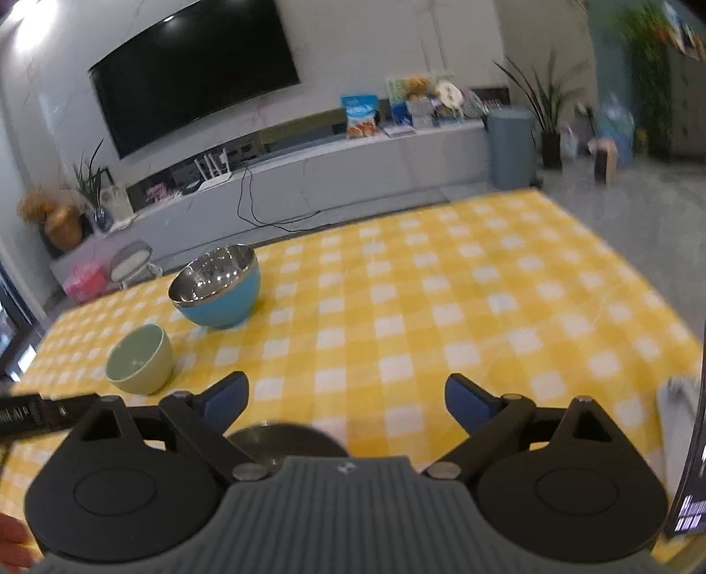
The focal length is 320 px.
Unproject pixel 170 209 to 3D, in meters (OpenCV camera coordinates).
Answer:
(-0.960, -0.471, 1.581)

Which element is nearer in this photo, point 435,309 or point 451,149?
point 435,309

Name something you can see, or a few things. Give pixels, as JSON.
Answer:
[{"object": "black bar", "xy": [27, 415]}, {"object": "screen", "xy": [691, 517]}]

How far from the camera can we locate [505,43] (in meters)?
1.276

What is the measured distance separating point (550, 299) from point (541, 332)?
0.169 ft

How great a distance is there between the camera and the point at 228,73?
51.55 inches

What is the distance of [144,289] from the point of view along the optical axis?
564 millimetres

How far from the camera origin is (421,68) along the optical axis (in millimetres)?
1415

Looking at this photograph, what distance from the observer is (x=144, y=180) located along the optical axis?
1.700 metres

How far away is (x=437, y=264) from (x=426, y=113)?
1415mm

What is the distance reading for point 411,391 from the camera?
0.268 m

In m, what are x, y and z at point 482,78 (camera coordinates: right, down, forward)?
(0.748, -1.205, 1.427)

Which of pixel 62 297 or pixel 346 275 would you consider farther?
pixel 62 297

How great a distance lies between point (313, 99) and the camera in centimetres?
151.6

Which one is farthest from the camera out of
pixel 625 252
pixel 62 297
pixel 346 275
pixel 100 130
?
pixel 62 297

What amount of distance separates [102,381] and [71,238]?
2.101 meters

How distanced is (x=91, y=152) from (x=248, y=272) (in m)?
2.067

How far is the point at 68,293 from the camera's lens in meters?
1.592
